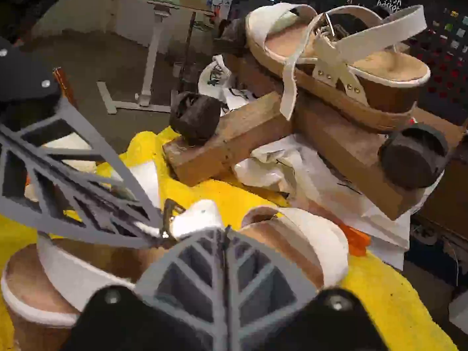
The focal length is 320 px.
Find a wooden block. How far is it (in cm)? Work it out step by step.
Location: (255, 125)
Opposite edges: (219, 121), (239, 161)
Span in pixels = √((239 - 219)² + (161 - 121)²) = 45 px
Real span ≈ 4.8 cm
Depth = focal length · real span / span in pixels = 320 · 4.8 / 45 = 34.1 cm
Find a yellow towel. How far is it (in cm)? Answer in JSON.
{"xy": [414, 340], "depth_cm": 23.7}
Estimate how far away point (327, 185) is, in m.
0.34
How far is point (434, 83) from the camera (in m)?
0.58
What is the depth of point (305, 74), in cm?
33.7
